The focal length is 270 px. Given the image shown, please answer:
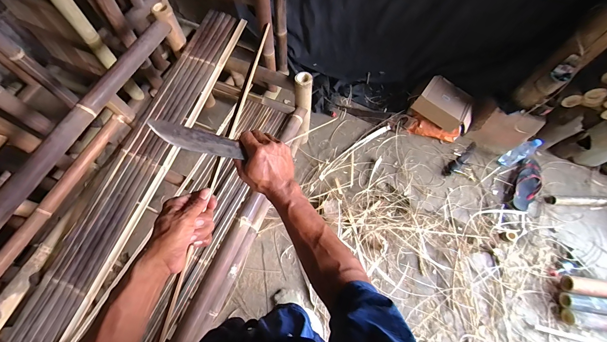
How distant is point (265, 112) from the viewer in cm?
128.2

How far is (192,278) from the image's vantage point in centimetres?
97.7

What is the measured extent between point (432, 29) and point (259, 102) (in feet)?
3.130

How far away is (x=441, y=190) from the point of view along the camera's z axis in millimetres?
1449

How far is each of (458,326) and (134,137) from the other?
5.320ft

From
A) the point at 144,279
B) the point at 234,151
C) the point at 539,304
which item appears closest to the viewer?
the point at 144,279

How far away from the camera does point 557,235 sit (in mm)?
1317

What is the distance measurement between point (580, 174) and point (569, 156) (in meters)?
0.104

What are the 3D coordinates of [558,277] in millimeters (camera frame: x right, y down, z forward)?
(1167, 488, 1243)

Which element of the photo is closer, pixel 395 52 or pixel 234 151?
pixel 234 151

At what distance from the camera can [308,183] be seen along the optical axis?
1469 mm

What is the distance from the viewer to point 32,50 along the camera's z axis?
171.3 cm

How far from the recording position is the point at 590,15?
100.5 cm

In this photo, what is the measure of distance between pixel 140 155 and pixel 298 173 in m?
0.751

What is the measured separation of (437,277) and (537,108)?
0.929 metres

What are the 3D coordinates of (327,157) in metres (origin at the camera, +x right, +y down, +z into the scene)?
(0.134, -0.074, 1.516)

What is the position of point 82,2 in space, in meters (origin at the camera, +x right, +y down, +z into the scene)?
(-0.938, -0.713, 1.151)

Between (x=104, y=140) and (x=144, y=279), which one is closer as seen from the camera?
(x=144, y=279)

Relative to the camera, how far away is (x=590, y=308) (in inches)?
46.08

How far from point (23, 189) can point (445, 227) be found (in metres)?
1.704

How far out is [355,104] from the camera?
1673mm

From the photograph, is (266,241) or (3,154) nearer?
(266,241)

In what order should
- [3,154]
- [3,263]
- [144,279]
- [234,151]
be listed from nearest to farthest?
[144,279], [234,151], [3,263], [3,154]
